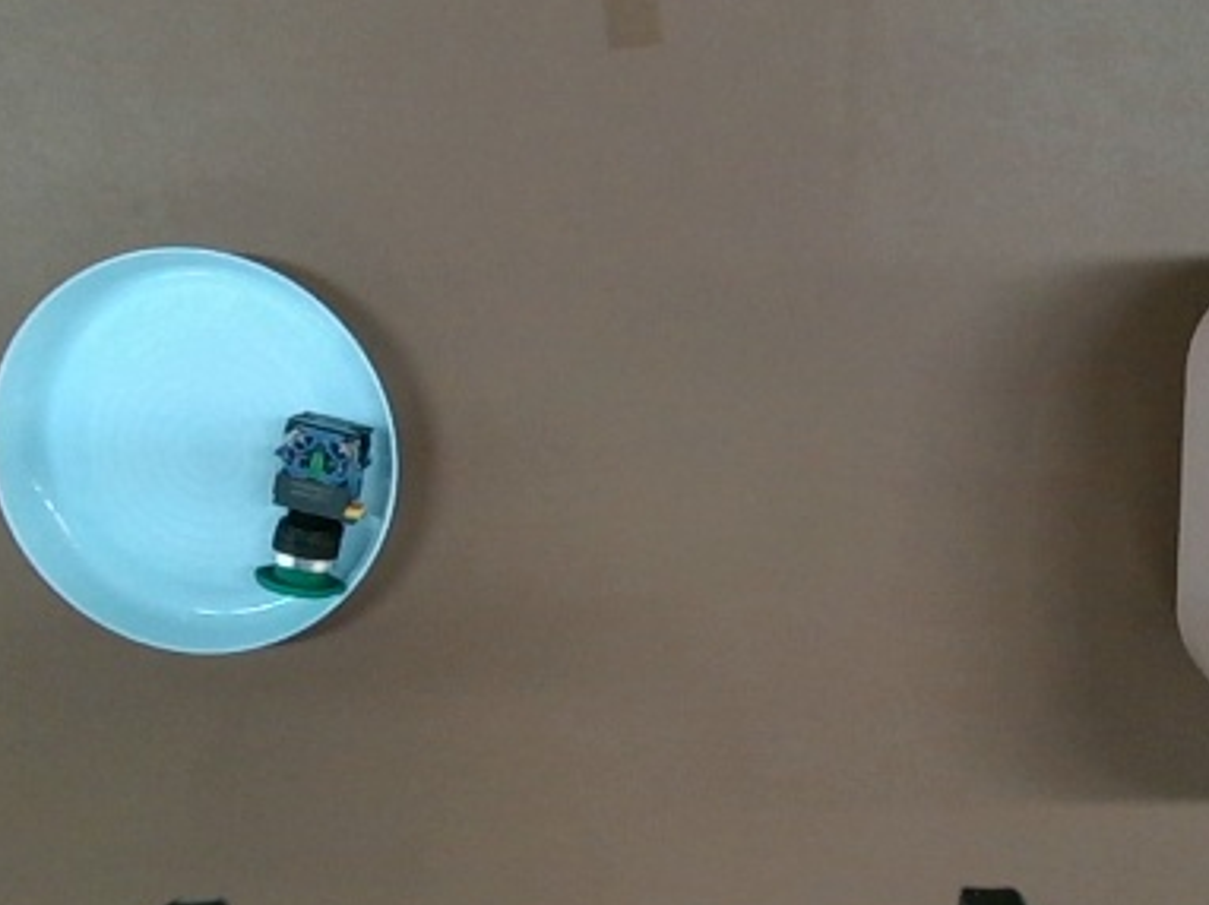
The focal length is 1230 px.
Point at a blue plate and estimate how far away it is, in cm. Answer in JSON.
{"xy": [153, 378], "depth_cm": 56.2}
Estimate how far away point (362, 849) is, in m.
0.604
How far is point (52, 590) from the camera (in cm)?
58.4
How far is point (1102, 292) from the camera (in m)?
0.544
